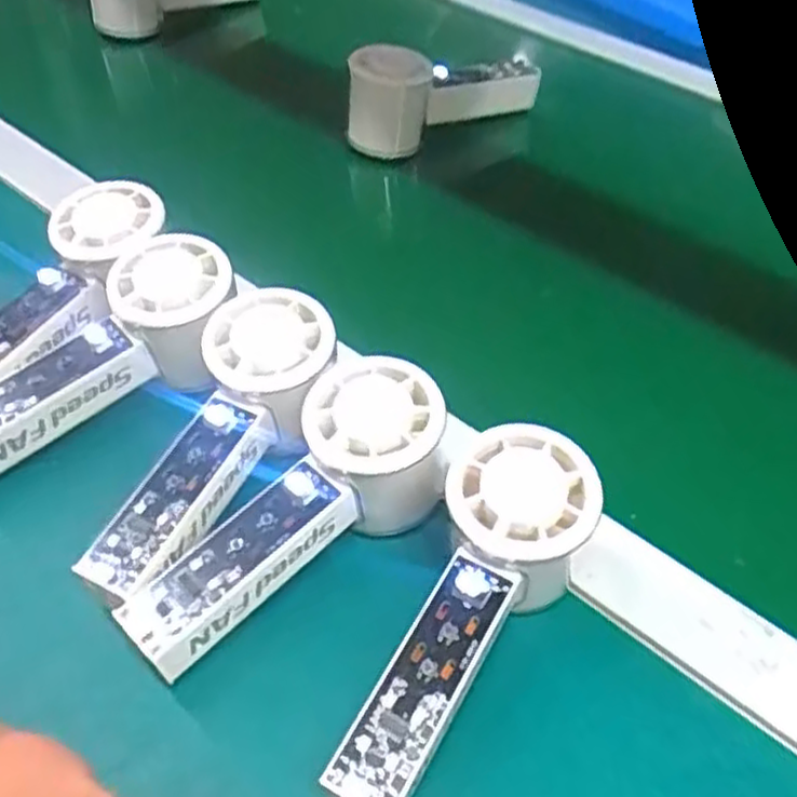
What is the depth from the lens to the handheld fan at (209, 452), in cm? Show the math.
Edge pixels: (288, 288), (113, 608)
Actual span across the view ~ 15.5 cm
Span in the image = sqrt((288 - 113)**2 + (608 - 288)**2) = 365 px
Focal length ~ 830 px
Distance from the camera = focal length * actual span / span in the image = 830 * 15.5 / 365 = 35.2 cm
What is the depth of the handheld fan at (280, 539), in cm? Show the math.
Edge pixels: (434, 380), (166, 683)
Actual span across the view ~ 16.0 cm
Span in the image = sqrt((434 - 166)**2 + (683 - 380)**2) = 405 px
Distance from the camera = focal length * actual span / span in the image = 830 * 16.0 / 405 = 32.8 cm
